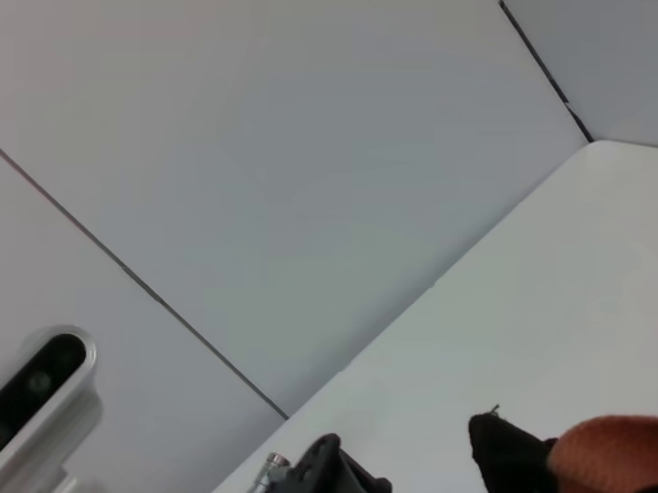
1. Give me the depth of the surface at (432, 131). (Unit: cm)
74.3 cm
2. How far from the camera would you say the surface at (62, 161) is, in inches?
25.8 in
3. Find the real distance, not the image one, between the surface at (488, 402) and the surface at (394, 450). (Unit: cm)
8.3 cm
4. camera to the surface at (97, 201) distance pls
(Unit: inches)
26.4 in
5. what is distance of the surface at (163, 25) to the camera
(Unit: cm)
65.1 cm
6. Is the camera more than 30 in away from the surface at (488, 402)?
no
